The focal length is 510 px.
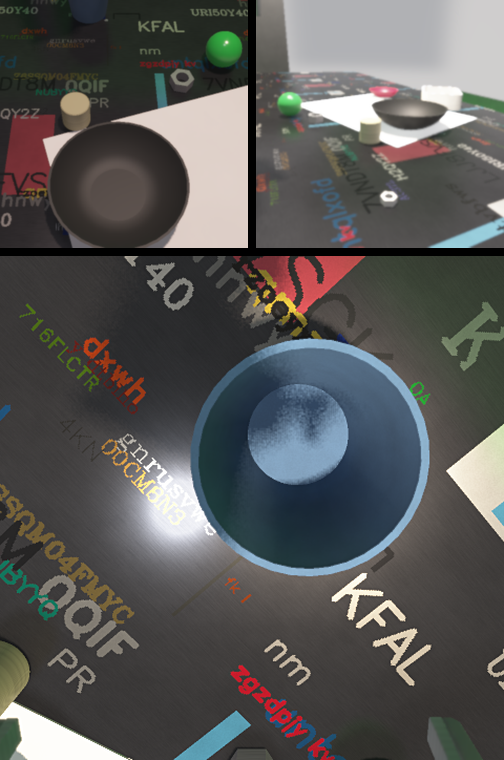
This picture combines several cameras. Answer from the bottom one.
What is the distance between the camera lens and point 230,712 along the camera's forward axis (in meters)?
0.33

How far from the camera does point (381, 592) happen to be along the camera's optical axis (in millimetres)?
307

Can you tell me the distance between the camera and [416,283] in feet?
0.86

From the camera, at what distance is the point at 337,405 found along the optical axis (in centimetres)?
27.7

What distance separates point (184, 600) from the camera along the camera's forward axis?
0.31 metres

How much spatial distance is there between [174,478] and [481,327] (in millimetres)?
186

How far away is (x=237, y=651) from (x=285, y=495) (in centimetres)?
11.2

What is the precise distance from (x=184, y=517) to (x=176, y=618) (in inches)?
2.55

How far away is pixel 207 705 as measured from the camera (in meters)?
0.33

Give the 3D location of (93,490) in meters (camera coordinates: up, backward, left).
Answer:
(0.010, -0.299, 0.092)

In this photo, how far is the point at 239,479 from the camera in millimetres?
243

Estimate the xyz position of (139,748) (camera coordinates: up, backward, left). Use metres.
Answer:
(-0.158, -0.341, 0.074)

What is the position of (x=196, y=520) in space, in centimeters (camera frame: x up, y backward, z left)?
(-0.8, -30.1, 3.2)

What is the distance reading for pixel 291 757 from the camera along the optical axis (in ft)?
1.11

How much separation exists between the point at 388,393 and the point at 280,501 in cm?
8.8

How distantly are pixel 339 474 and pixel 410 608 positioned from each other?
100mm

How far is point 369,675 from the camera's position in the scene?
1.052ft
